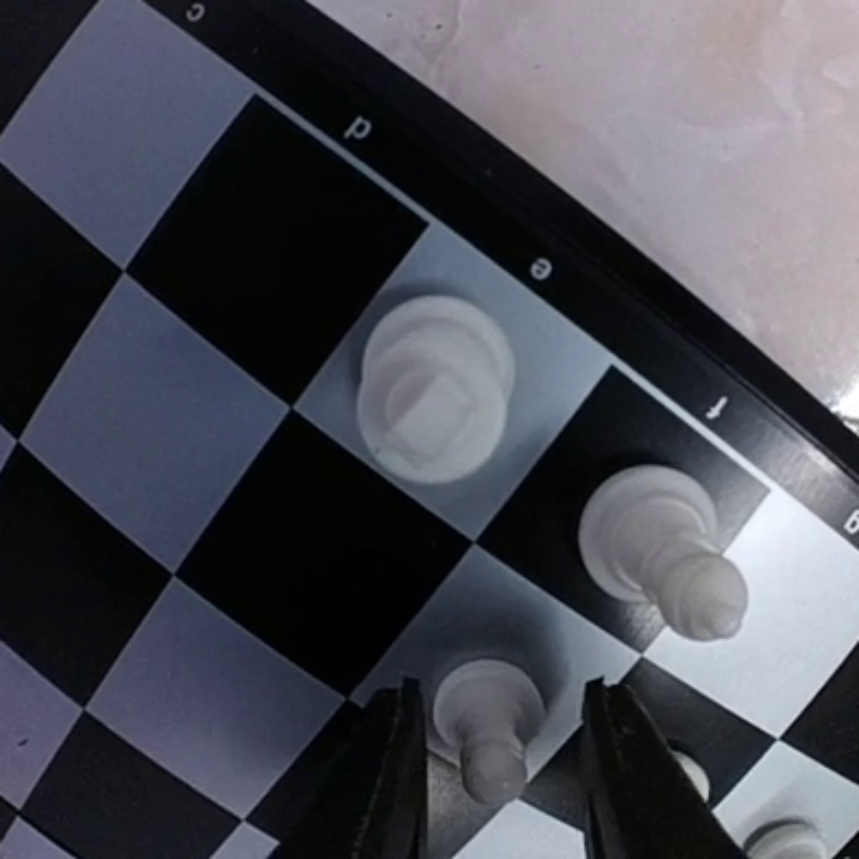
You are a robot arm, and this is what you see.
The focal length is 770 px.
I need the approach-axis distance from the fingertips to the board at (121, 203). I'd say 3.7 cm.
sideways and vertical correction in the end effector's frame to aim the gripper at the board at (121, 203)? It's 5.5 cm left and 6.0 cm up.
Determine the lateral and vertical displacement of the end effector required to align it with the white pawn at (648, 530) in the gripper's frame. You'd go 1.9 cm right and 2.3 cm up.
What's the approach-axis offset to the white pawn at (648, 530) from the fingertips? 1.2 cm from the fingertips.
